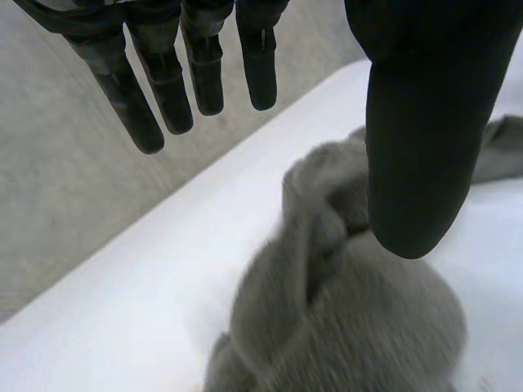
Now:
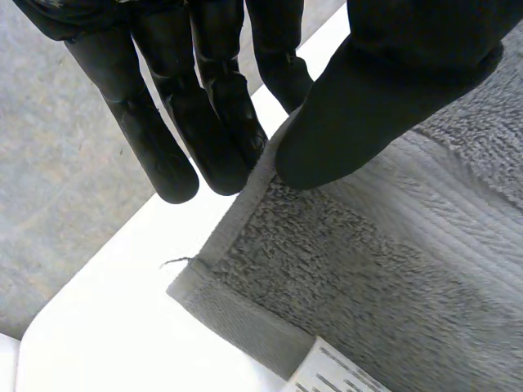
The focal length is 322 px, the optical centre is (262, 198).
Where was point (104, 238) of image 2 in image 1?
[20, 304]
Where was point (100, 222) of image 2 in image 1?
[19, 287]
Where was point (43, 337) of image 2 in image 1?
out of view
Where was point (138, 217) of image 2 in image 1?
[58, 286]
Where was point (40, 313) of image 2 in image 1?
out of view
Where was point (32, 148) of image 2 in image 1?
out of view
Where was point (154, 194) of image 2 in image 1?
[81, 264]
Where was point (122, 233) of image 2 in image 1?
[39, 300]
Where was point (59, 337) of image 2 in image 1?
out of view
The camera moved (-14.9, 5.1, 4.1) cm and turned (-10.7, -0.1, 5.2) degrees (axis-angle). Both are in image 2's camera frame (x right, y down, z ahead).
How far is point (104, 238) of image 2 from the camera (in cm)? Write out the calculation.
In image 1: (20, 304)
Lens distortion: small
Without the rotation = (20, 304) rotated by (10.7, 0.1, -5.2) degrees = (40, 261)
Disparity in x = 40 − 104 = -64 px
Pixels from centre = 40 − 262 = -222 px
Depth = (focal length × move right − pixels from centre × move ahead) ÷ disparity = (322 × (-14.9) − (-222) × 4.1) ÷ (-64) = (-4797.8 − (-910.2)) ÷ (-64) = -3887.6 ÷ (-64) = 60.7 cm
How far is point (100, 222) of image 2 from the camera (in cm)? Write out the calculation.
In image 1: (19, 287)
Lens distortion: small
Without the rotation = (19, 287) rotated by (10.7, 0.1, -5.2) degrees = (35, 245)
Disparity in x = 35 − 100 = -65 px
Pixels from centre = 35 − 262 = -227 px
Depth = (focal length × move right − pixels from centre × move ahead) ÷ disparity = (322 × (-14.9) − (-227) × 4.1) ÷ (-65) = (-4797.8 − (-930.7)) ÷ (-65) = -3867.1 ÷ (-65) = 59.5 cm
